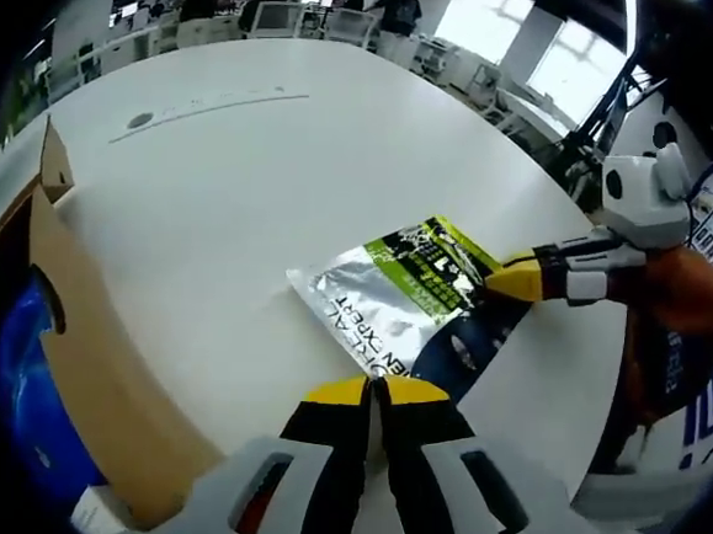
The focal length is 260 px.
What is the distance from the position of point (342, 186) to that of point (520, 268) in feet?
0.515

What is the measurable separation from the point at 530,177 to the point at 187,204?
49.7 centimetres

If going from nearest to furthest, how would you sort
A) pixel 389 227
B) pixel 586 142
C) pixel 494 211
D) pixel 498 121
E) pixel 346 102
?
pixel 389 227 → pixel 494 211 → pixel 346 102 → pixel 586 142 → pixel 498 121

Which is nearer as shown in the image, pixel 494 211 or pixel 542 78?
pixel 494 211

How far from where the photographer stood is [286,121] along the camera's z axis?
257 mm

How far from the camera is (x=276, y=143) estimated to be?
229 mm

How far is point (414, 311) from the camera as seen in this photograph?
15.9cm

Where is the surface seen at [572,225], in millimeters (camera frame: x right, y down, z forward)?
(363, -69, 326)

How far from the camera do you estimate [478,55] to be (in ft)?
10.075

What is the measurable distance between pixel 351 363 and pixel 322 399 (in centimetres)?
5.7

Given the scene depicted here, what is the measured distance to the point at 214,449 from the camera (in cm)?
9.1

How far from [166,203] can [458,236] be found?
0.245 m

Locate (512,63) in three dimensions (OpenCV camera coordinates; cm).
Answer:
(260.0, -352.4, 281.5)

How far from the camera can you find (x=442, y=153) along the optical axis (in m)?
0.305

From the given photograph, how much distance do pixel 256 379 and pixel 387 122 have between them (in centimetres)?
33.5

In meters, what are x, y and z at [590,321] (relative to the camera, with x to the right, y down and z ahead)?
(0.273, 0.068, 0.209)

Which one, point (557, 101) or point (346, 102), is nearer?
point (346, 102)

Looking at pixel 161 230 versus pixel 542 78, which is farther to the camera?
pixel 542 78

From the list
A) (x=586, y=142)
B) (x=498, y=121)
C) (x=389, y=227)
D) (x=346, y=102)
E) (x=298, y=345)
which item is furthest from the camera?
(x=498, y=121)

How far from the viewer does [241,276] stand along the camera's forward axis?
0.487ft

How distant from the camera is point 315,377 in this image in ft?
0.422

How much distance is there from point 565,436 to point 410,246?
21.5cm

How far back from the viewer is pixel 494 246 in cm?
22.5
